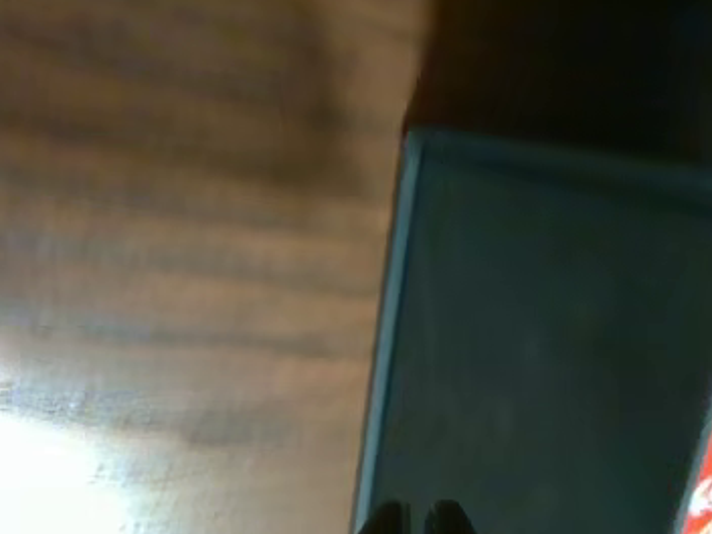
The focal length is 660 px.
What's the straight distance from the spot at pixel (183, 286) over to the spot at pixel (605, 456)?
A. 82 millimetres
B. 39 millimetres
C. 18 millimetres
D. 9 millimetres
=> A
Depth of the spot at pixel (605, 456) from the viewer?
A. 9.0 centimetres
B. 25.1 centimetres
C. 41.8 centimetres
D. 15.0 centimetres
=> A
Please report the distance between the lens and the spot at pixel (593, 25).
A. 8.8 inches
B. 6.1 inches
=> B
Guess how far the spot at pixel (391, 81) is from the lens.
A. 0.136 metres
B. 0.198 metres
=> A
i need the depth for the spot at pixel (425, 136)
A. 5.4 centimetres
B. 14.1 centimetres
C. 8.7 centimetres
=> B
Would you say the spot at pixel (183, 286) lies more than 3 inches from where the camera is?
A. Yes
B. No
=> A
